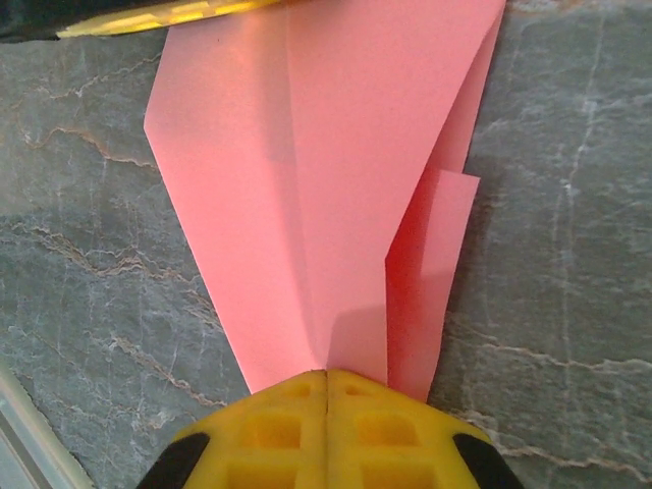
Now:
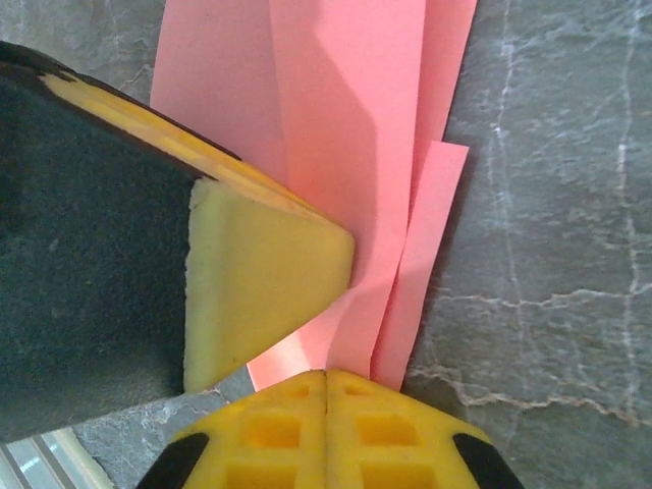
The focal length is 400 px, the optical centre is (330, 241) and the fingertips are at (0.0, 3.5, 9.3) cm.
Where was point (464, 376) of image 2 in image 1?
[500, 425]
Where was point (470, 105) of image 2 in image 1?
[541, 156]
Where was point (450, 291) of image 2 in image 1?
[496, 340]
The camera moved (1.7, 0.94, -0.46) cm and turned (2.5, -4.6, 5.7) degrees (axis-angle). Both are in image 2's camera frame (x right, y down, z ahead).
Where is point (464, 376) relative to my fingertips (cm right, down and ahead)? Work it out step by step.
Match in image 1: (500, 425)
Lens distortion: small
Corrected for the turn = (500, 425) rotated by (-2.5, 4.6, -5.7) degrees = (563, 434)
Shift in x = 563 − 464 = 99 px
Pixels from centre = 563 − 330 = 233 px
Depth = (focal length × move right − pixels from centre × move ahead) / shift = (400 × 1.7 − 233 × (-0.46)) / 99 = (680 − (-107.18)) / 99 = 787.18 / 99 = 8.0 cm
Right of the camera = (x − centre x) × depth / focal length = (464 − 330) × 8.0 / 400 = 2.7 cm
Down from the camera = (y − centre y) × depth / focal length = (376 − 241) × 8.0 / 400 = 2.7 cm
From the fingertips = (right, down, depth) − fingertips = (2.7, 2.7, 8.0) − (0.0, 3.5, 9.3) = (2.7, -0.8, -1.3) cm
Between the fingers? maybe
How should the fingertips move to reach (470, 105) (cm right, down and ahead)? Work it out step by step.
Match in image 1: (541, 156)
Lens distortion: small
Corrected for the turn = (541, 156) rotated by (-2.5, 4.6, -5.7) degrees = (572, 148)
Shift in x = 572 − 470 = 102 px
Pixels from centre = 572 − 330 = 242 px
Depth = (focal length × move right − pixels from centre × move ahead) / shift = (400 × 1.7 − 242 × (-0.46)) / 102 = (680 − (-111.32)) / 102 = 791.32 / 102 = 7.8 cm
Right of the camera = (x − centre x) × depth / focal length = (470 − 330) × 7.8 / 400 = 2.7 cm
Down from the camera = (y − centre y) × depth / focal length = (105 − 241) × 7.8 / 400 = -2.7 cm
From the fingertips = (right, down, depth) − fingertips = (2.7, -2.7, 7.8) − (0.0, 3.5, 9.3) = (2.7, -6.2, -1.5) cm
Between the fingers? no
